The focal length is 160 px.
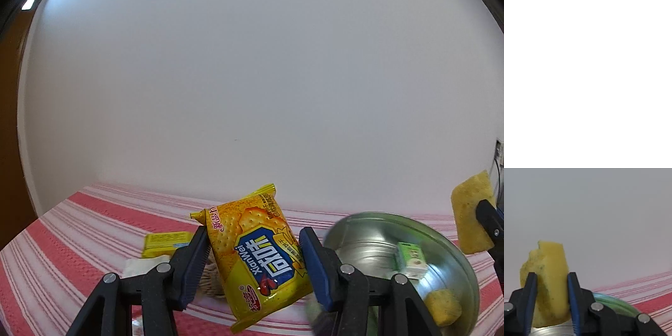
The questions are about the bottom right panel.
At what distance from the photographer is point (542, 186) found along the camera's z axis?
36.5cm

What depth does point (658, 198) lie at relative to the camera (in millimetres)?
491

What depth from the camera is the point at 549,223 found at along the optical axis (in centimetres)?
39.8

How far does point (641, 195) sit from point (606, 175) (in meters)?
0.14

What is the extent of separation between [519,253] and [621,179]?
1.200 feet

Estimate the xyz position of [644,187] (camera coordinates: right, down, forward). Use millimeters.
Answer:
(195, -202, 462)

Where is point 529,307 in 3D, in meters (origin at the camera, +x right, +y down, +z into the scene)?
(-0.033, 0.034, 0.085)

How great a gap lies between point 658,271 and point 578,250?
0.34 m

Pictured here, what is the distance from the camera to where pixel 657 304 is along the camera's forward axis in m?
0.41

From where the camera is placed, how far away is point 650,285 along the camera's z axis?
523 mm

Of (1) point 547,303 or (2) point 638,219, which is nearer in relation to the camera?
(1) point 547,303

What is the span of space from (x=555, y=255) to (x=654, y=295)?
1.411ft

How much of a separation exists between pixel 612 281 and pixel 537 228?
0.956 ft

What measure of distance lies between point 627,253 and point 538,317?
0.42 metres

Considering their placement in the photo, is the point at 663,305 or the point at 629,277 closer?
the point at 663,305

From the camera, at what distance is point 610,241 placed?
1.539 ft

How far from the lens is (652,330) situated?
69mm

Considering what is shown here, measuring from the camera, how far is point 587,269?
471mm

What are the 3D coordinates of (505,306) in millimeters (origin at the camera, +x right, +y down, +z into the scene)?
(-42, 31, 73)

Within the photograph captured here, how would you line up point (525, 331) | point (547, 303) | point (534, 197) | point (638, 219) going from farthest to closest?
point (638, 219), point (534, 197), point (547, 303), point (525, 331)

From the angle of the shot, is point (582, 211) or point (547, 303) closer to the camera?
point (547, 303)

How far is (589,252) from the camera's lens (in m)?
0.46

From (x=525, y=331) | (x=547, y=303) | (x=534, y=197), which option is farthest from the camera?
(x=534, y=197)
